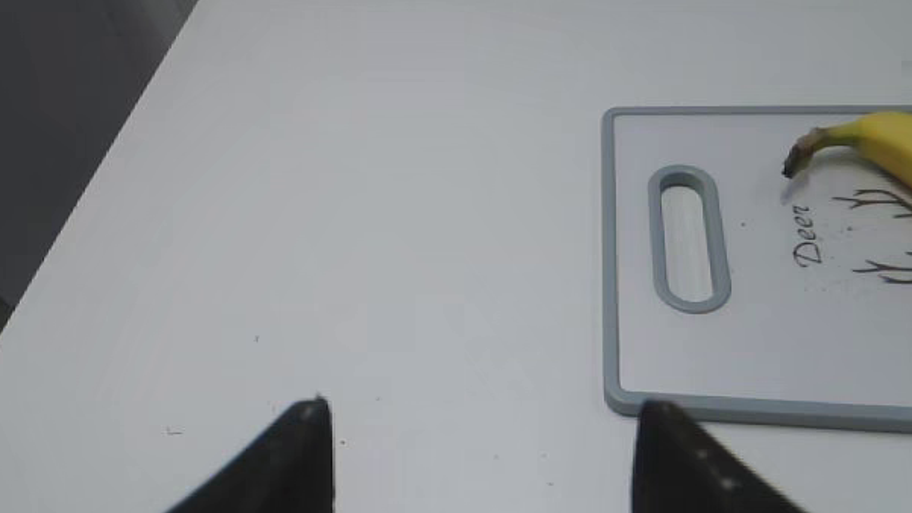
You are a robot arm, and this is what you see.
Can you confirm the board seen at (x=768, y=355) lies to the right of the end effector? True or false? True.
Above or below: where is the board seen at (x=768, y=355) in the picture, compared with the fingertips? Above.
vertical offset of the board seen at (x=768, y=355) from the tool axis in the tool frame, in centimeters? 10.7 cm down.
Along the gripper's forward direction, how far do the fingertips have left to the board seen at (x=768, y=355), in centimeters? 23.4 cm.
